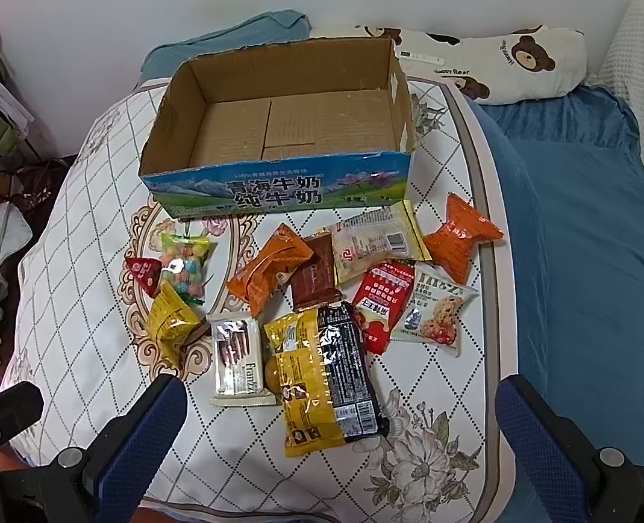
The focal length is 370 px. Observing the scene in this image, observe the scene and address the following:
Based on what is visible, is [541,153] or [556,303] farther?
[541,153]

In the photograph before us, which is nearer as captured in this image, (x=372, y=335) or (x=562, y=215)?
(x=372, y=335)

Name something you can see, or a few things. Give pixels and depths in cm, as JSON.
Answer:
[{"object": "bear-print pillow", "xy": [512, 58], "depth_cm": 96.4}, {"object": "bed", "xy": [584, 235], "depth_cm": 76.8}]

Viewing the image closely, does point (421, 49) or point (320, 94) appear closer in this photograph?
point (320, 94)

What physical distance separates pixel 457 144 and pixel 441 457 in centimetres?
43.1

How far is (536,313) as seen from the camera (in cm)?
43.0

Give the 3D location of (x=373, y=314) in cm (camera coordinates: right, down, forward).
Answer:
(6.0, 6.2, 43.5)

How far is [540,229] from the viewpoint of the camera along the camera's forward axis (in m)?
0.461

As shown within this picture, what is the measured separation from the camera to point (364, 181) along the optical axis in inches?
17.07

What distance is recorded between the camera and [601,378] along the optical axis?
613 millimetres

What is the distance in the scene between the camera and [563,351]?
0.656 meters

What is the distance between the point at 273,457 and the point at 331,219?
0.304 metres

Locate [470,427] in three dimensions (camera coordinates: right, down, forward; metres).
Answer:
(0.173, 0.196, 0.388)

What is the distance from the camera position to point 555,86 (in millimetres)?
949

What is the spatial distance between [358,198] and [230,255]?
7.33 inches

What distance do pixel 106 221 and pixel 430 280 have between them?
49.3cm

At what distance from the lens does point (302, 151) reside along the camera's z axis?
21.23 inches

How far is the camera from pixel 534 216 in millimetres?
464
